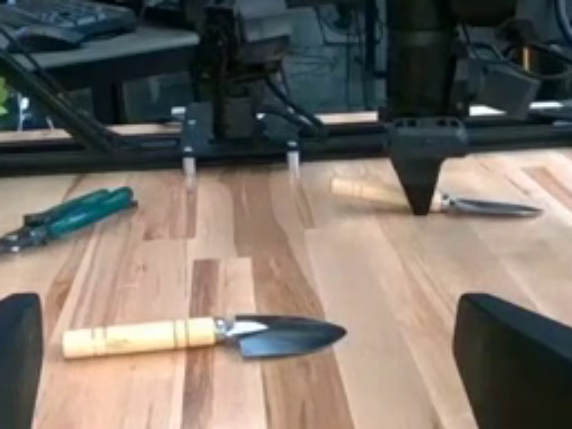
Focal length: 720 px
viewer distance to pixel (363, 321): 46.8 centimetres
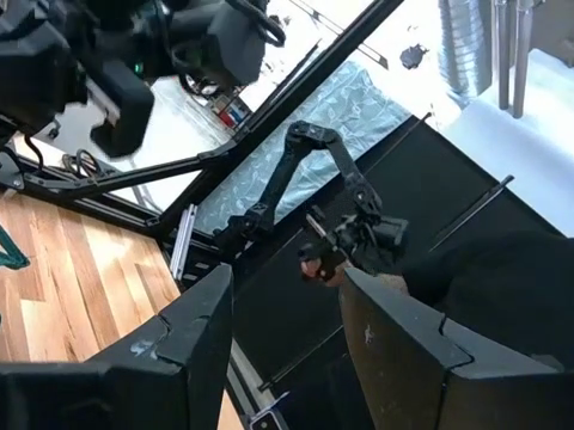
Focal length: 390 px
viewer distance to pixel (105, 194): 69.4 centimetres
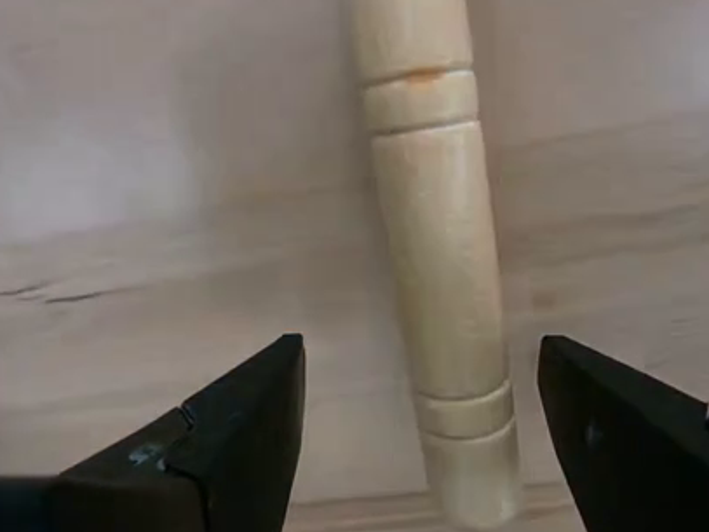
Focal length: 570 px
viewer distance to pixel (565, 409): 9.1 centimetres
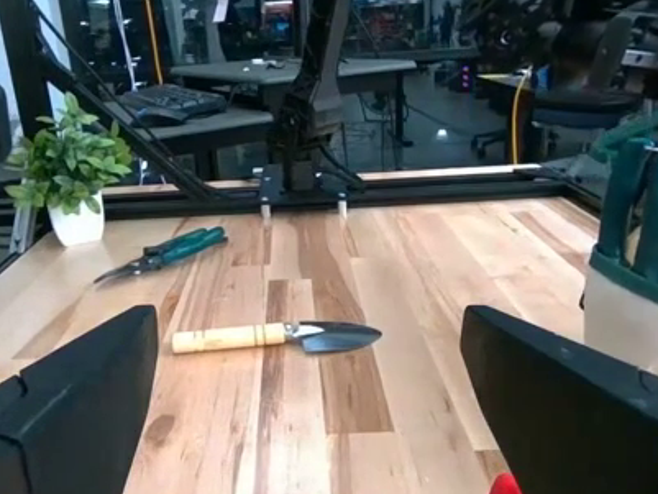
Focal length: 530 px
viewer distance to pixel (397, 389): 38.7 centimetres
